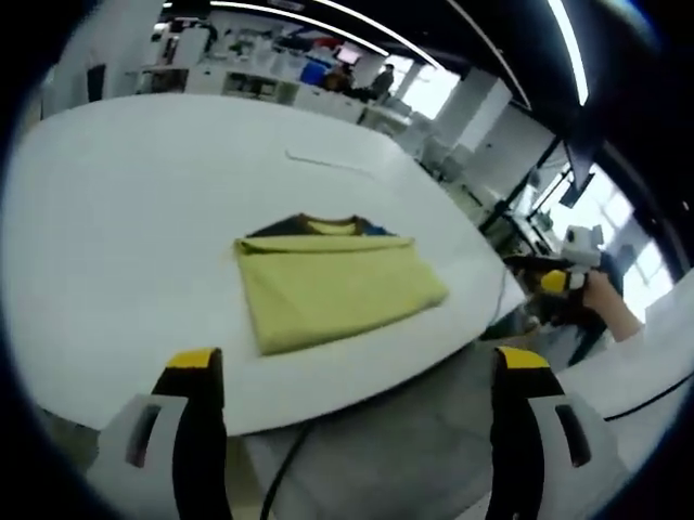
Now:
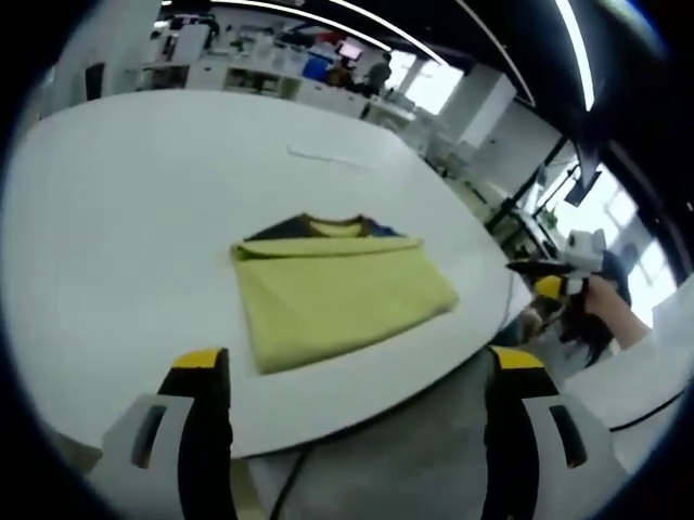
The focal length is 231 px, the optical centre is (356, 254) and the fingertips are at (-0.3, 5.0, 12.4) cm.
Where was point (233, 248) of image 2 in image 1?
[237, 243]
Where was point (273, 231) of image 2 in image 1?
[273, 228]
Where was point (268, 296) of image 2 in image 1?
[268, 287]
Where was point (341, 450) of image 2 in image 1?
[338, 429]
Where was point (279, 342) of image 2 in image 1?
[279, 328]
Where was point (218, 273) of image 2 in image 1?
[220, 268]
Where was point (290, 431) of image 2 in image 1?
[287, 410]
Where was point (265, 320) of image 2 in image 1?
[266, 308]
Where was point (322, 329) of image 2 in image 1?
[319, 317]
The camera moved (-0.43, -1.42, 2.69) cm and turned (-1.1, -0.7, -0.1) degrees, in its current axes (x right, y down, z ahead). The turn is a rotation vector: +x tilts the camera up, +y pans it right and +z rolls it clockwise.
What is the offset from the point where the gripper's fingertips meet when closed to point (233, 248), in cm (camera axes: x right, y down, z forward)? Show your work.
Same point in image 1: (237, 243)
Lens distortion: small
With the camera's turn undone = (237, 243) rotated by (1.1, 0.7, 0.1) degrees = (240, 238)
Parallax in y = 238 − 248 = -10 px
Pixels from centre = 238 − 254 = -16 px
Depth = (focal length × move down − pixels from centre × move ahead) / parallax = (231 × (-1.42) − (-16) × 2.69) / (-10) = (-328.02 − (-43.04)) / (-10) = -284.98 / (-10) = 28.5 cm
Right of the camera ≈ -16.8 cm
Down from the camera ≈ -0.8 cm
From the fingertips = (right, down, depth) − fingertips = (-16.8, -0.8, 28.5) − (-0.3, 5.0, 12.4) = (-16.5, -5.8, 16.1) cm
If I closed now, would that point be between the fingertips? no
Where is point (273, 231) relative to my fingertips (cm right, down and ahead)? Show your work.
Same point in image 1: (273, 228)
Lens distortion: small
With the camera's turn undone = (273, 228) rotated by (1.1, 0.7, 0.1) degrees = (276, 223)
Parallax in y = 223 − 231 = -8 px, too small to triangulate
Depth by eye ≈ 33.1 cm
Right of the camera ≈ -12.4 cm
Down from the camera ≈ -3.5 cm
From the fingertips = (right, down, depth) − fingertips = (-12.4, -3.5, 33.1) − (-0.3, 5.0, 12.4) = (-12.1, -8.5, 20.7) cm
If I closed now, would that point be between the fingertips? no
